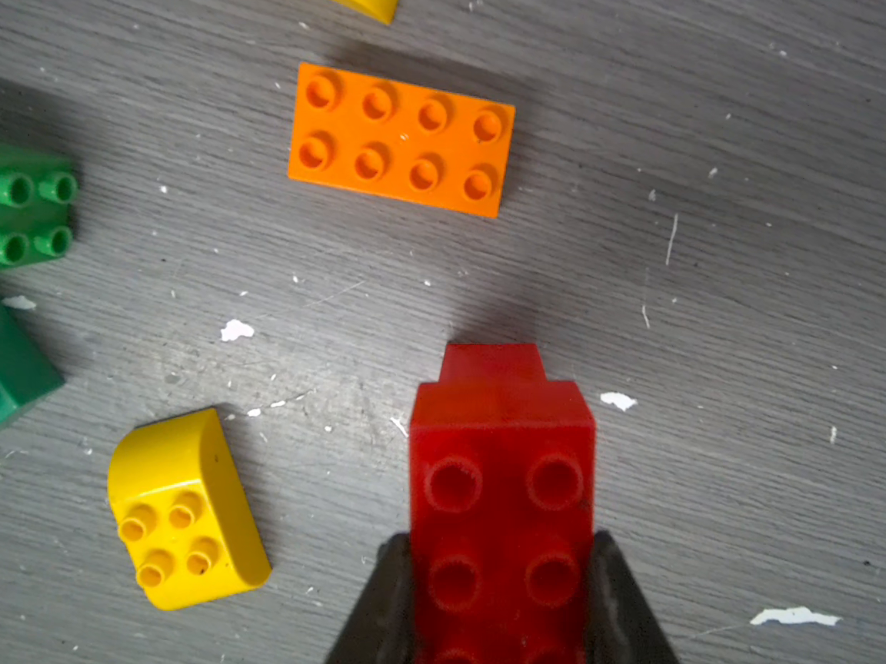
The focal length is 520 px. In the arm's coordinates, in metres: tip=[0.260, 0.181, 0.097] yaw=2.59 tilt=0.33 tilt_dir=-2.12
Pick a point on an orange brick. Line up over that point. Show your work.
Orange brick: pixel (402, 140)
Spot straight below the gripper: (508, 558)
Offset right in the picture ≈ -0.030 m
Offset up in the picture ≈ 0.075 m
Picture right, in the arm's axes = (cos(yaw), sin(yaw)) = (cos(2.59), sin(2.59)) = (-0.852, 0.524)
Picture up, in the arm's axes = (-sin(yaw), cos(yaw)) = (-0.524, -0.852)
Move = offset right × picture right + offset up × picture up = -0.030 × (-0.852, 0.524) + 0.075 × (-0.524, -0.852) = (-0.014, -0.080) m
New position = tip + move = (0.260, 0.181) + (-0.014, -0.080) = (0.246, 0.101) m
Distance to move = √((-0.014)² + (-0.080)²) = 0.081 m
Lined up to begin with (within 0.02 m)? 0.081 ≥ 0.02, so no
